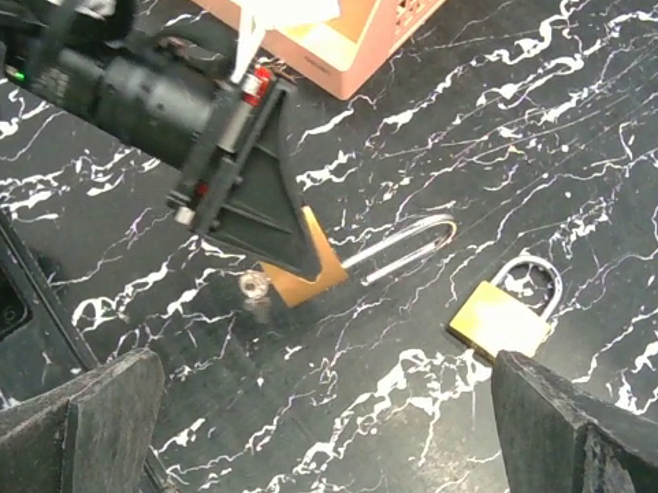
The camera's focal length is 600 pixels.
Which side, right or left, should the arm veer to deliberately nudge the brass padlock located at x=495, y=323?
right
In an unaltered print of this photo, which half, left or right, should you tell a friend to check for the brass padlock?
right
